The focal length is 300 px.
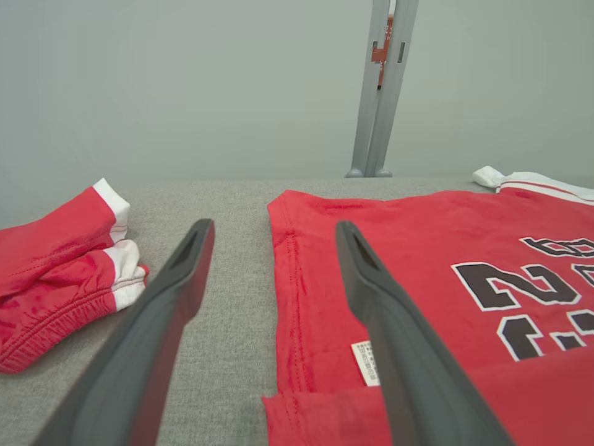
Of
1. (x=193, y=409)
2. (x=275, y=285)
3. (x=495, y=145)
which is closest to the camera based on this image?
(x=193, y=409)

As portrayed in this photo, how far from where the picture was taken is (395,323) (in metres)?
0.072

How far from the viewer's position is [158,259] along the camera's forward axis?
0.817ft

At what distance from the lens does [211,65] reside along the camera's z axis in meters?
0.559

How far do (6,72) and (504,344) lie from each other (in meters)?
0.861

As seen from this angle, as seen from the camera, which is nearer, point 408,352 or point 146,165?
point 408,352

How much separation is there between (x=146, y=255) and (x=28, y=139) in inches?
24.32

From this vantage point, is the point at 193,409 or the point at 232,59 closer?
the point at 193,409

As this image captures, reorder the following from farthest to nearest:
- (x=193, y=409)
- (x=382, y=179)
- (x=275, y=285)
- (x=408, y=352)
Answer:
1. (x=382, y=179)
2. (x=275, y=285)
3. (x=193, y=409)
4. (x=408, y=352)

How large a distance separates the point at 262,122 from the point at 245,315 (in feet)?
1.673

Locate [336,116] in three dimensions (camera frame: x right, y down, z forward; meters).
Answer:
(0.083, -0.226, 0.641)

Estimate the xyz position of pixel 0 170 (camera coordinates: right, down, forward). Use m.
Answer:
(-0.706, -0.124, 0.632)

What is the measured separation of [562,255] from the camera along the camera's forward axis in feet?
0.866

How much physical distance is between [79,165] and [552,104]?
1051mm

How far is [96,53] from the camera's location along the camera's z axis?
0.523 metres

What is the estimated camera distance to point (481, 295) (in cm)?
22.7

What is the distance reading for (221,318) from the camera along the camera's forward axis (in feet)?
0.672

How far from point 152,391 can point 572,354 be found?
226 mm

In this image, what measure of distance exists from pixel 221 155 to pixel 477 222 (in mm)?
524

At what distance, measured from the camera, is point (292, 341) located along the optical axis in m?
0.183

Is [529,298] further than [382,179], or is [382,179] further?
[382,179]

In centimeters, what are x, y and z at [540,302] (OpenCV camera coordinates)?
(16.7, 5.5, 22.2)

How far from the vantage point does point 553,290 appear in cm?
23.5
